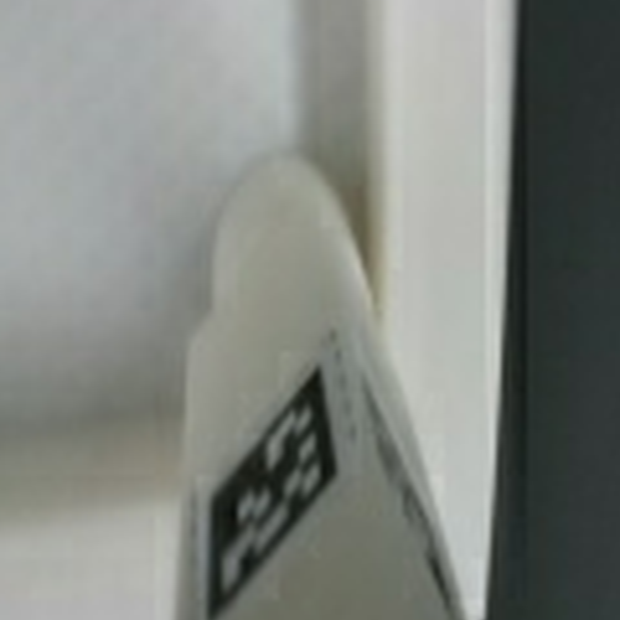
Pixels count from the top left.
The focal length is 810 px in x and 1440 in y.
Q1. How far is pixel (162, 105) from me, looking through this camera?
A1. 18.6 cm

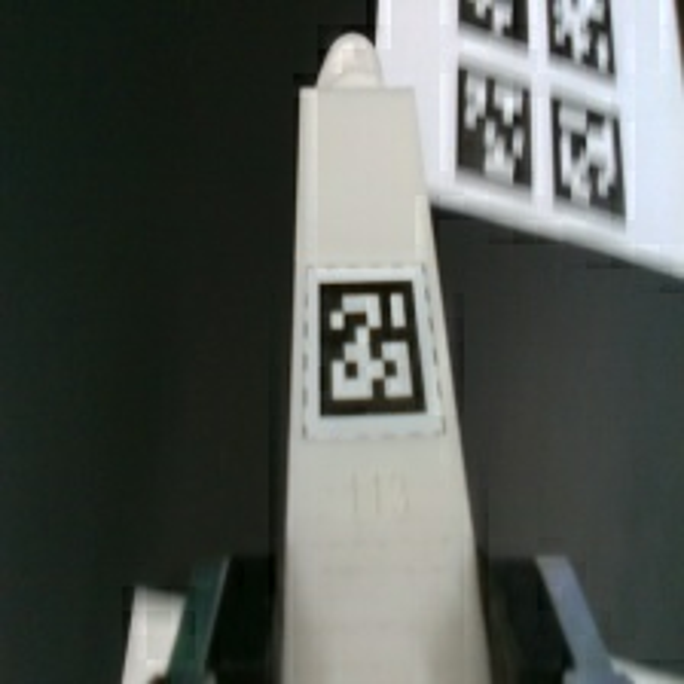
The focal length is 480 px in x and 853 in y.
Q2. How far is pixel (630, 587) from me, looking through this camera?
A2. 25.0 cm

